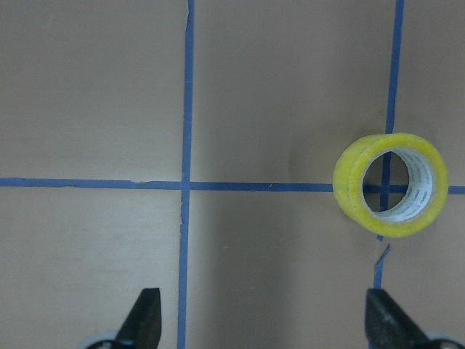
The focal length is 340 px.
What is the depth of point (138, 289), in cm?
38.5
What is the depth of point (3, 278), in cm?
37.9
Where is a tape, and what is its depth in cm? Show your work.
Location: (422, 203)
Endpoints: (333, 185), (447, 185)
Span in pixels = 447 − 333 = 114 px
True span ≈ 11.1 cm
Depth = focal length × true span ÷ span in pixels = 340 × 11.1 ÷ 114 = 33.1 cm
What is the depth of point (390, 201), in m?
0.39
